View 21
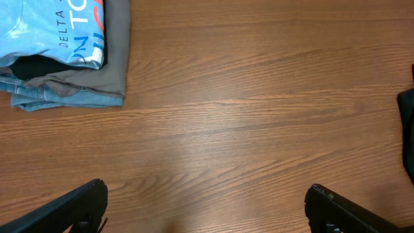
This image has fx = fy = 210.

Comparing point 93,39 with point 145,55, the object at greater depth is point 145,55.
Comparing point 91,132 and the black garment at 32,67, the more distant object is point 91,132.
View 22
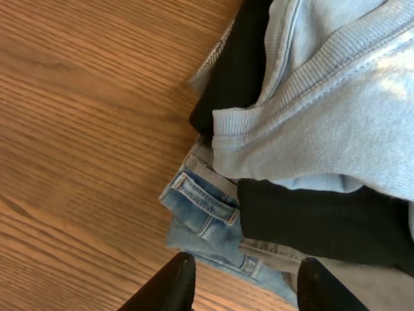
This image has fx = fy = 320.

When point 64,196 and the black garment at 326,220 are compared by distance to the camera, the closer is the black garment at 326,220.
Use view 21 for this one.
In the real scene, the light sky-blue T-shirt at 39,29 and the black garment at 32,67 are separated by 7 centimetres, point to point.
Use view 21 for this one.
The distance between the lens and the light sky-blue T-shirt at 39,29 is 39 centimetres.
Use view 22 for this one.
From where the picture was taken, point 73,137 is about 29 centimetres away.
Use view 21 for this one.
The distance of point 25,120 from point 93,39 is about 25 centimetres.
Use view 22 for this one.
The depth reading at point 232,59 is 19 centimetres.
